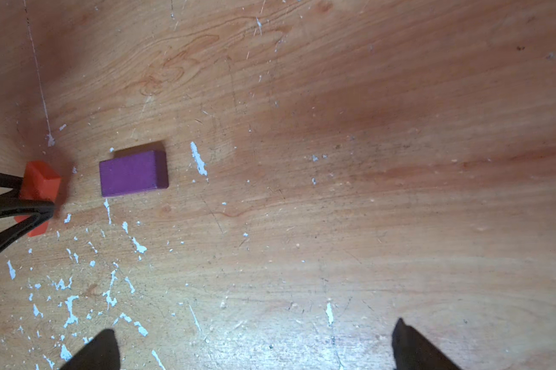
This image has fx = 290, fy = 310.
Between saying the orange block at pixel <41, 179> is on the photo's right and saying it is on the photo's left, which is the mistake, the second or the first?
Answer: the first
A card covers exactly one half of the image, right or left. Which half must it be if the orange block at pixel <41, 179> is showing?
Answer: right
